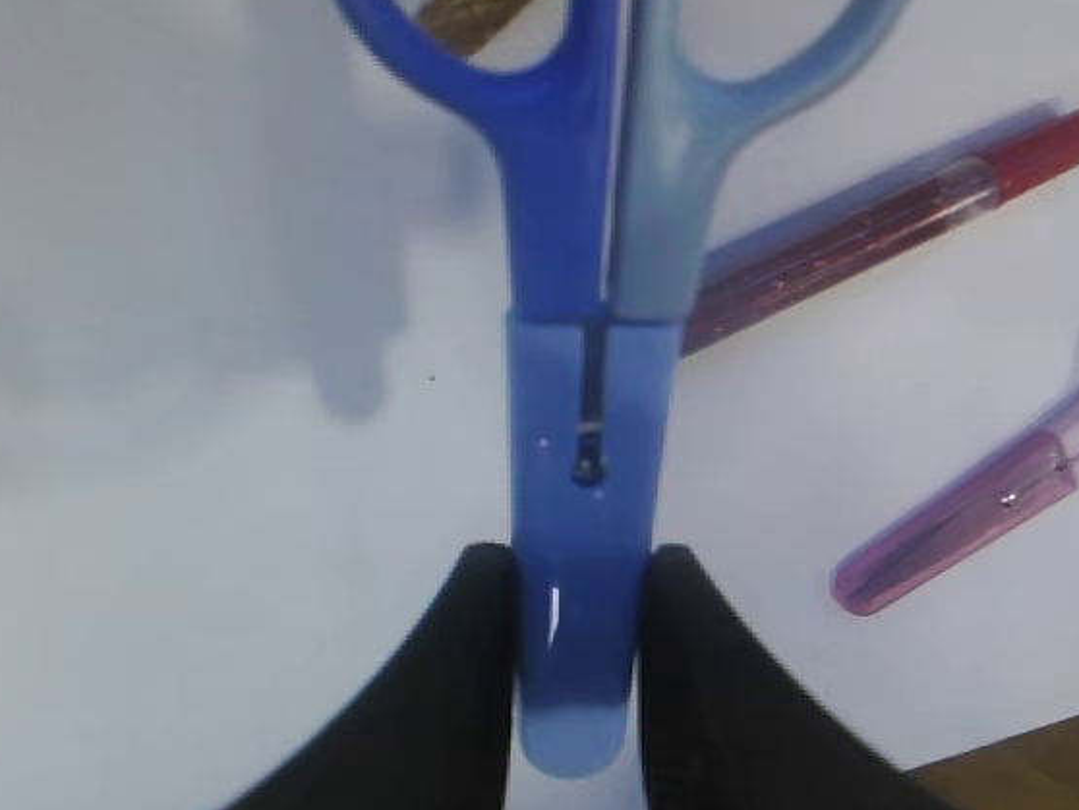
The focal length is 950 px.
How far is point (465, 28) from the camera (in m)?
0.181
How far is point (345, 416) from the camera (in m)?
0.200
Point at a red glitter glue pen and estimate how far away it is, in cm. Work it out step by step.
Position in the image: (987, 180)
Opposite edges: (879, 202), (903, 253)
Size in the image = sqrt((903 - 879)**2 + (253 - 202)**2) = 56 px
Real size ~ 1.3 cm
Distance from the camera = focal length * real size / size in the image = 950 * 1.3 / 56 = 22.1 cm
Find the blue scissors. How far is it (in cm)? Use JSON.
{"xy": [594, 321], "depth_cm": 9.6}
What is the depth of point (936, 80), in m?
0.219
